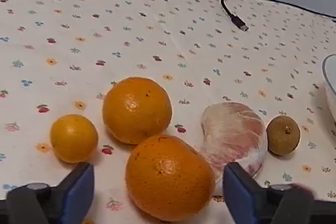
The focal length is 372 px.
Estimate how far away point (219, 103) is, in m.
0.27
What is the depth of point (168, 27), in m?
0.37
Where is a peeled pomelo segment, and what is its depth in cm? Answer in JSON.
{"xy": [234, 141], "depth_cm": 21.6}
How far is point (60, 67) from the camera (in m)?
0.25
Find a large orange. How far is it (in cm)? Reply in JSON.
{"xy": [169, 178], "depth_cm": 15.4}
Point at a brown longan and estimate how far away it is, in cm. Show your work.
Position in the image: (282, 135)
Edges: (283, 115), (283, 158)
Span in pixels = 158 - 115 = 43 px
Actual span ≈ 2.9 cm
Depth = focal length · actual span / span in pixels = 372 · 2.9 / 43 = 25.1 cm
